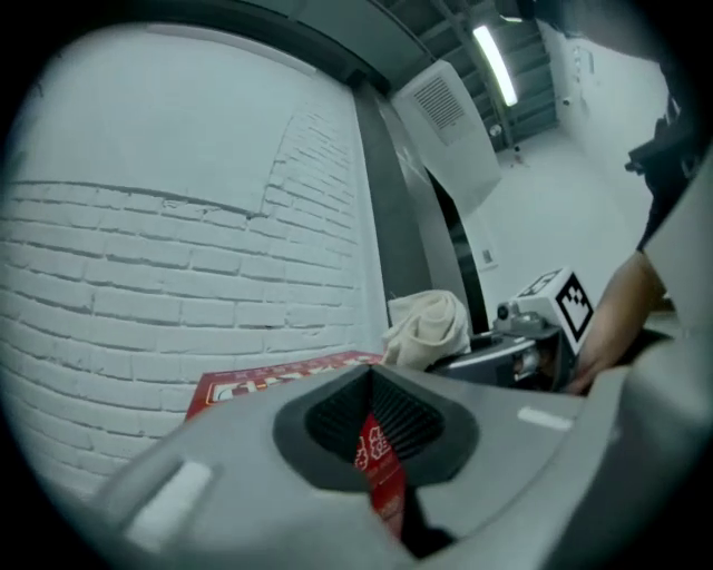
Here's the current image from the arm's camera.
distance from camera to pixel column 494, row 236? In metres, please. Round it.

Around 2.52 m.

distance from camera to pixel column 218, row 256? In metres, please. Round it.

Around 0.33 m.

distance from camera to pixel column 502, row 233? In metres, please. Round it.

Around 2.41 m.

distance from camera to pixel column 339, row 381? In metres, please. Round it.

Around 0.08 m.

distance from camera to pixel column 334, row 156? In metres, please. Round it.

Around 0.72 m.

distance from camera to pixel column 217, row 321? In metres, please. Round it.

Around 0.30 m.

